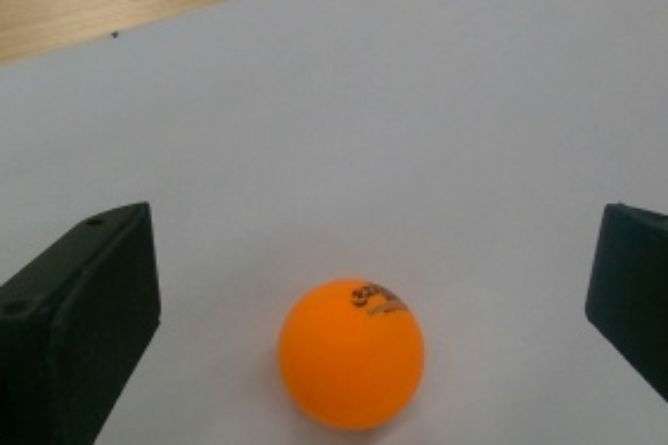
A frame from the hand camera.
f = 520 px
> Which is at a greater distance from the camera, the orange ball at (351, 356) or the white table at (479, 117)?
white table
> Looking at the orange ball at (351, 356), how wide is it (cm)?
3.8
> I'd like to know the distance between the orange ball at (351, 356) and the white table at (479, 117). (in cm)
13.9
